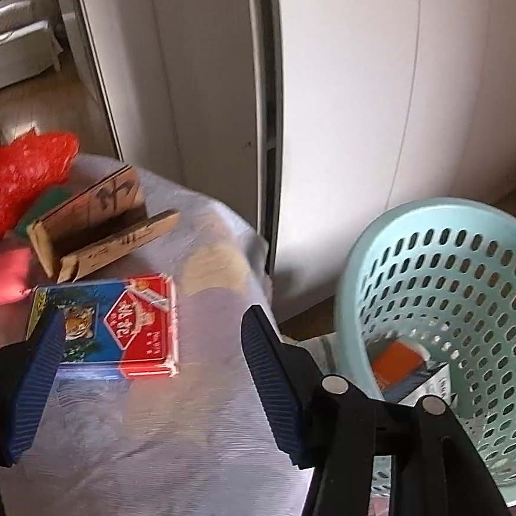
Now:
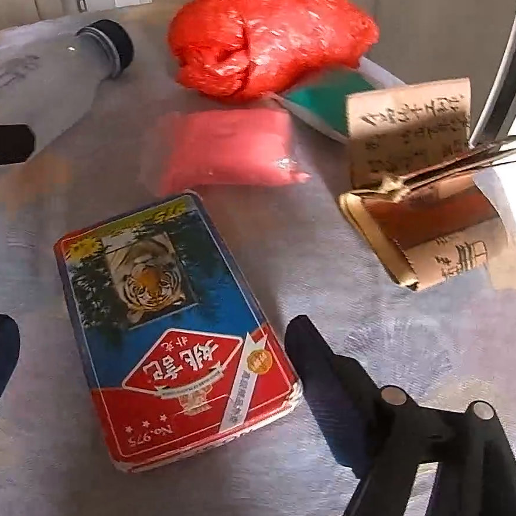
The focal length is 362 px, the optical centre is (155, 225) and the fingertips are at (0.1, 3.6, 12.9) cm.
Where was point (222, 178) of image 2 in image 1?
out of view
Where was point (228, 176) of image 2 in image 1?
out of view
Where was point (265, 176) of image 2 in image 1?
[6, 296]
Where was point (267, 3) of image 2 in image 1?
out of view
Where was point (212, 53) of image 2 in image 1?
out of view
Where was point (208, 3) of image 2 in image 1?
out of view
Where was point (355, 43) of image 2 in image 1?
[53, 166]
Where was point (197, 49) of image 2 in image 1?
out of view
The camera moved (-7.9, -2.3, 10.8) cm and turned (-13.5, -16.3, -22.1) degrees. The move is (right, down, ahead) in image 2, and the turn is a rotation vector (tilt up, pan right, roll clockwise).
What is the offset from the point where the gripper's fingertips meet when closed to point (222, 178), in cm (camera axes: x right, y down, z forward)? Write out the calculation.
Match in image 1: out of view, so can't triangulate
Depth by eye ≈ 14.4 cm
Right of the camera = (x - centre x) · depth / focal length = (222 - 155) · 14.4 / 362 = 2.7 cm
Down from the camera = (y - centre y) · depth / focal length = (178 - 225) · 14.4 / 362 = -1.9 cm
From the fingertips = (right, down, depth) - fingertips = (2.7, -1.9, 14.4) - (0.1, 3.6, 12.9) = (2.6, -5.5, 1.5) cm
Between the fingers? no
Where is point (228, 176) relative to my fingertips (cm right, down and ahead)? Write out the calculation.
Match in image 1: out of view, so can't triangulate
Depth by eye ≈ 14.3 cm
Right of the camera = (x - centre x) · depth / focal length = (228 - 155) · 14.3 / 362 = 2.9 cm
Down from the camera = (y - centre y) · depth / focal length = (176 - 225) · 14.3 / 362 = -1.9 cm
From the fingertips = (right, down, depth) - fingertips = (2.9, -1.9, 14.3) - (0.1, 3.6, 12.9) = (2.8, -5.5, 1.4) cm
Between the fingers? no
